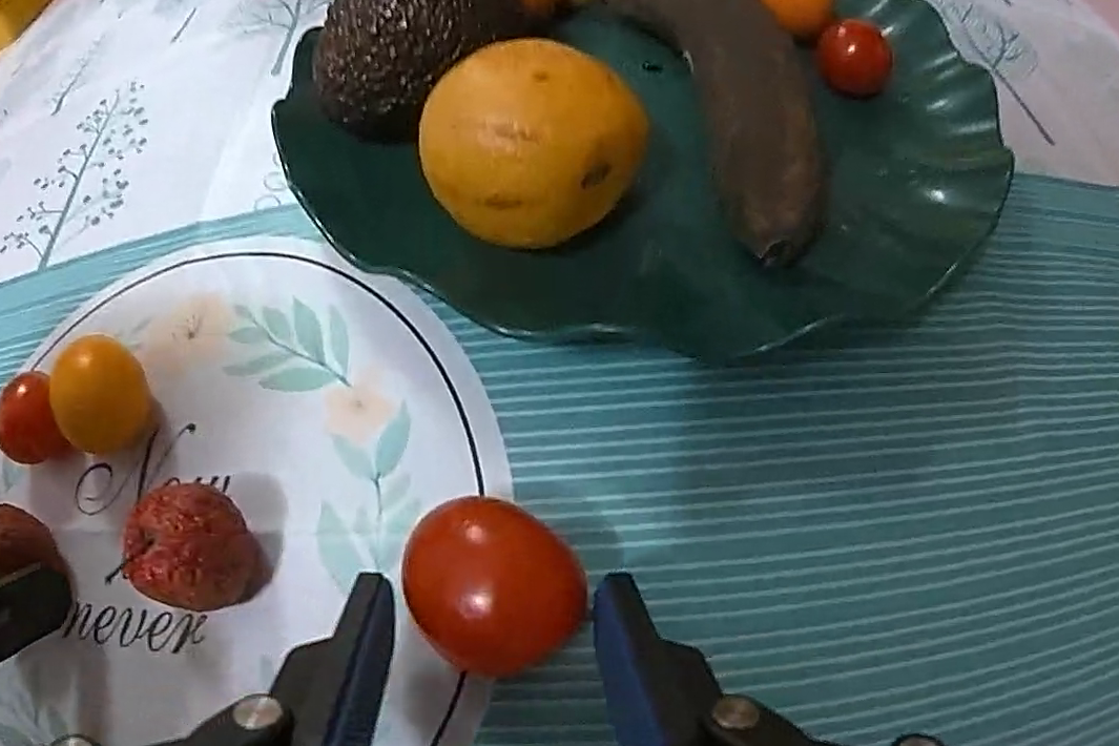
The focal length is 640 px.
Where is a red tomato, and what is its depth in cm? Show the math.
Location: (494, 585)
Endpoints: (422, 518), (555, 651)
Size in the image = √((555 − 422)² + (651 − 518)²) = 188 px
Real size ≈ 3.5 cm
Depth = focal length × real size ÷ size in the image = 640 × 3.5 ÷ 188 = 11.9 cm
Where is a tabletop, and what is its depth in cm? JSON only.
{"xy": [912, 541], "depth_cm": 12.2}
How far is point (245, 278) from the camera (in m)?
0.19
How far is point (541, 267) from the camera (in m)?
0.15
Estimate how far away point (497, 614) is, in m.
0.11
